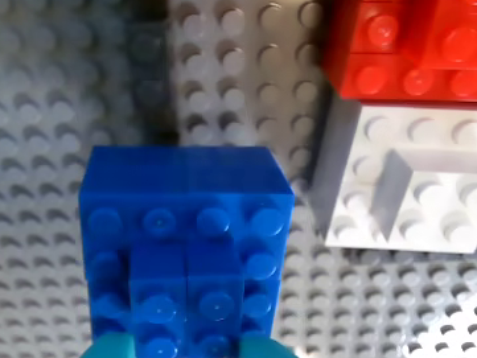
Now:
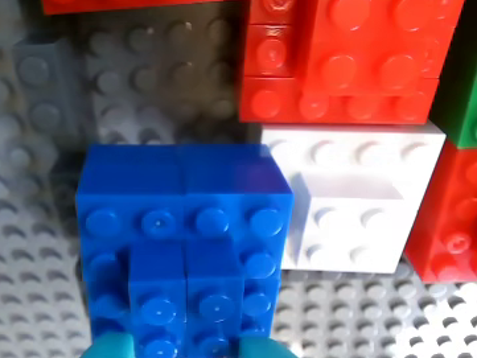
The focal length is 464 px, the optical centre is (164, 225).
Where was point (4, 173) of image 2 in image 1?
[84, 155]
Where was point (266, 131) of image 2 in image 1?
[364, 108]
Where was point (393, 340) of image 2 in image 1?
[452, 326]
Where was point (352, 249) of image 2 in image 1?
[446, 224]
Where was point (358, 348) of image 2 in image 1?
[417, 334]
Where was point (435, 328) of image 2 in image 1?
out of view
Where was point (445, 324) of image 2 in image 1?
out of view
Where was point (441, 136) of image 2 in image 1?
out of view
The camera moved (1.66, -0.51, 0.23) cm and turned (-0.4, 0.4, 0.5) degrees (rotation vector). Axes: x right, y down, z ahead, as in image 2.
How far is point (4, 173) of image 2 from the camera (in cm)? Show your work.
Same point in image 1: (84, 155)
Lens distortion: small
With the camera's turn undone = (84, 155) rotated by (0.4, -0.4, -0.5) degrees = (80, 152)
Disparity in x = 80 - 4 = 76 px
Pixels from centre = 80 - 164 = -84 px
Depth = (focal length * move right - pixels from centre * move ahead) / disparity = (464 * 1.66 - (-84) * 0.23) / 76 = (770.24 - (-19.32)) / 76 = 789.56 / 76 = 10.4 cm
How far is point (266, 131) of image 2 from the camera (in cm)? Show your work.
Same point in image 1: (364, 108)
Lens distortion: small
With the camera's turn undone = (364, 108) rotated by (0.4, -0.4, -0.5) degrees = (359, 103)
Disparity in x = 359 - 266 = 93 px
Pixels from centre = 359 - 164 = 195 px
Depth = (focal length * move right - pixels from centre * move ahead) / disparity = (464 * 1.66 - 195 * 0.23) / 93 = (770.24 - 44.85) / 93 = 725.39 / 93 = 7.8 cm
